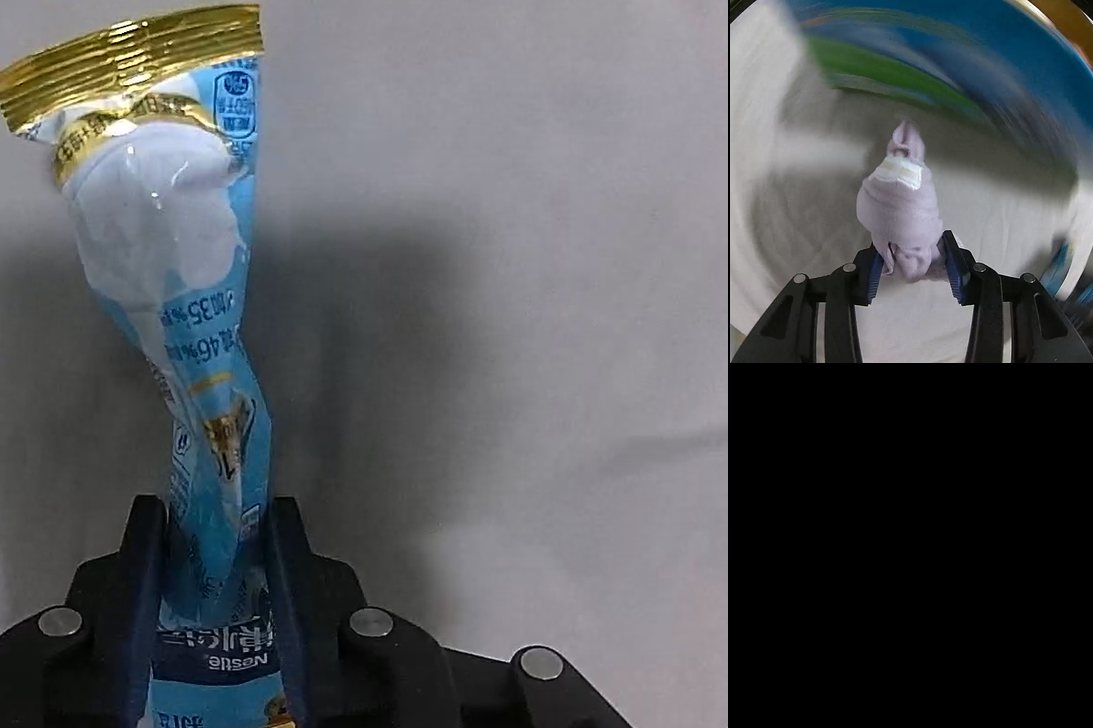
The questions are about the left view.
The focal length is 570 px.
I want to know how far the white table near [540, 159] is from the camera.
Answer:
112 mm
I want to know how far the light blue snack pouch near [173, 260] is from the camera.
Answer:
76 mm
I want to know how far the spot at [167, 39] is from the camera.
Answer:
70 mm
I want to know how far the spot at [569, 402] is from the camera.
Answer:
130 mm
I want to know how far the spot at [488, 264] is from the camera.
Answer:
119 mm
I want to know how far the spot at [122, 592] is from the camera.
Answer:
75 mm
